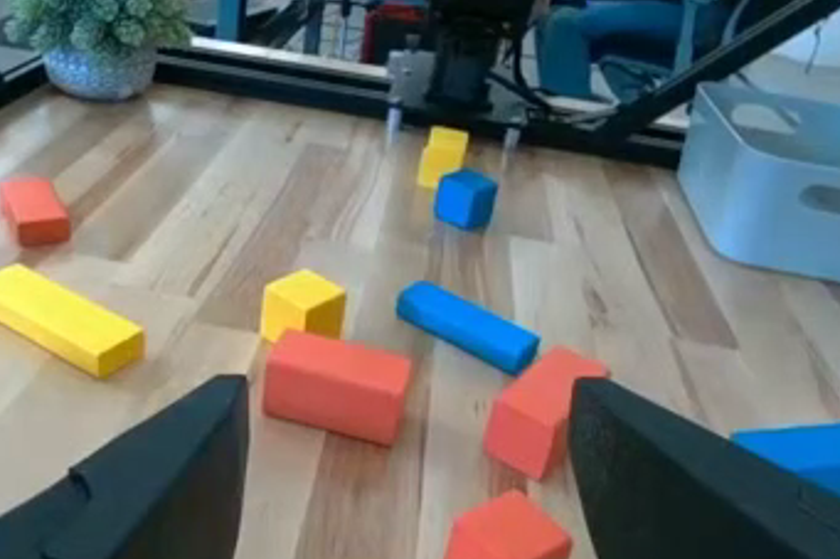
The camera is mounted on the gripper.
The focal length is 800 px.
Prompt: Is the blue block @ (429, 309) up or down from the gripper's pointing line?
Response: down

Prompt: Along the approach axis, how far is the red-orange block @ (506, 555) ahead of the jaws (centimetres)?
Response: approximately 12.3 cm

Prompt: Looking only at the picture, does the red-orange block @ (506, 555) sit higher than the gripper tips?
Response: no

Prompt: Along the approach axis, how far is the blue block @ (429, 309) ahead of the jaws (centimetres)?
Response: approximately 30.4 cm

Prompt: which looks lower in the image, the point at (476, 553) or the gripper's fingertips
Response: the point at (476, 553)

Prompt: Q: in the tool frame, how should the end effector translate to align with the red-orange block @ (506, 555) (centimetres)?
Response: right 4.2 cm, then down 12.3 cm

